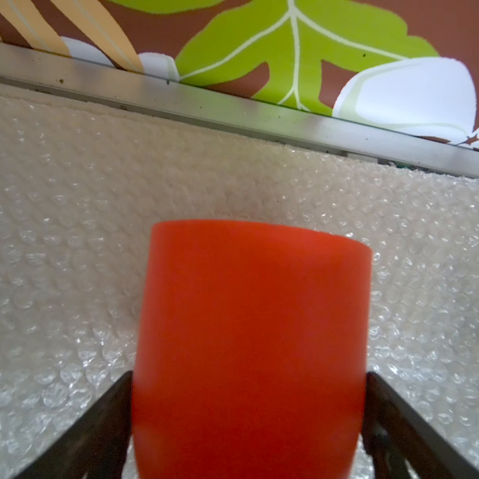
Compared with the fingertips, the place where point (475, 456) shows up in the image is lower.
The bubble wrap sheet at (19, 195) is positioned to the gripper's left.
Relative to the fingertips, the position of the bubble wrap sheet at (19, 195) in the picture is higher.
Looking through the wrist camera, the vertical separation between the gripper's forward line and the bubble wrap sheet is 1.8 inches up.
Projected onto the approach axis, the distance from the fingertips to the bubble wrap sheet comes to 2.6 inches.
